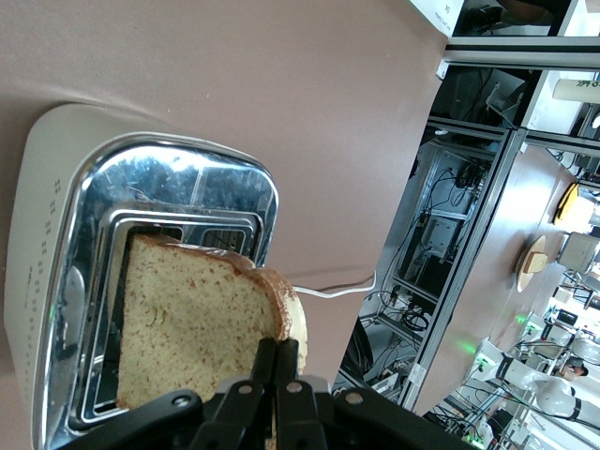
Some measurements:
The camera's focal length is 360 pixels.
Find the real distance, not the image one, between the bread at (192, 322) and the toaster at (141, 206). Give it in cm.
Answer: approx. 7.8cm
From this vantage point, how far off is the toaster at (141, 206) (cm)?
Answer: approx. 21.5cm
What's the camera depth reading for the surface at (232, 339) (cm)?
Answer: approx. 17.0cm
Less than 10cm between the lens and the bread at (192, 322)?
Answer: no
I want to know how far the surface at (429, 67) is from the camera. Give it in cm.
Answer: approx. 66.7cm
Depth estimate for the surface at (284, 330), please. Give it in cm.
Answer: approx. 15.0cm
